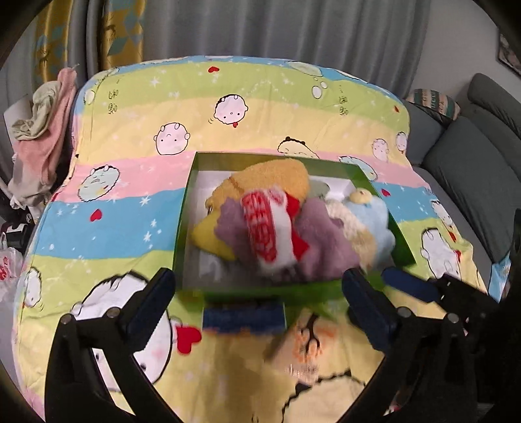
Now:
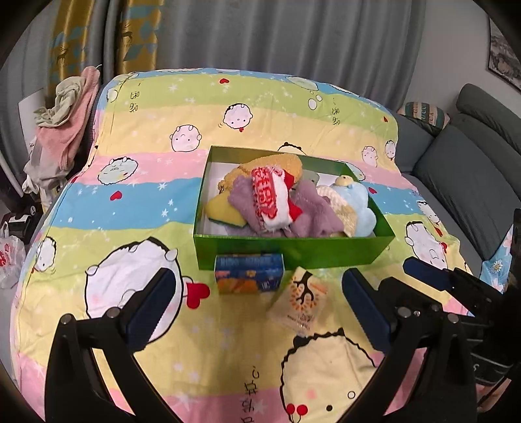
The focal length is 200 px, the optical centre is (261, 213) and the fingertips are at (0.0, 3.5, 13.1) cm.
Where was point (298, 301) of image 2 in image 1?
[302, 351]
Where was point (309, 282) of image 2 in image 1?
[315, 326]
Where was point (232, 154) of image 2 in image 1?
[222, 159]
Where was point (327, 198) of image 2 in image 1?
[339, 222]
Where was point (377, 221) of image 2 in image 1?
[396, 242]
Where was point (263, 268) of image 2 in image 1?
[260, 324]
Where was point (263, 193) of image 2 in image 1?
[258, 231]
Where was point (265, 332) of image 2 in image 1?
[265, 379]
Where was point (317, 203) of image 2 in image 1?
[328, 234]
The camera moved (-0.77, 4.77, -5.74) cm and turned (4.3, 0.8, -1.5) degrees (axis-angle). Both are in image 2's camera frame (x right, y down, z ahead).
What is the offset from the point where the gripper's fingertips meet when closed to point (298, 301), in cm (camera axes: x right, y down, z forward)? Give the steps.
Same point in image 1: (302, 351)
Lens distortion: too large to triangulate
Depth: about 20.4 cm
Right of the camera: about 4.1 cm
Down from the camera: about 9.8 cm
Offset = (right, down, depth) - fingertips = (4.1, 9.8, 20.4) - (0.0, 3.5, 13.1) = (4.1, 6.3, 7.3) cm
Is that point where the fingertips would close? no
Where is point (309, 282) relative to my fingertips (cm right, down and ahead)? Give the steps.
Same point in image 1: (315, 326)
Lens distortion: too large to triangulate
Depth: about 22.5 cm
Right of the camera: about 5.8 cm
Down from the camera: about 8.3 cm
Offset = (right, down, depth) - fingertips = (5.8, 8.3, 22.5) - (0.0, 3.5, 13.1) = (5.8, 4.8, 9.4) cm
Is that point where the fingertips would close? no
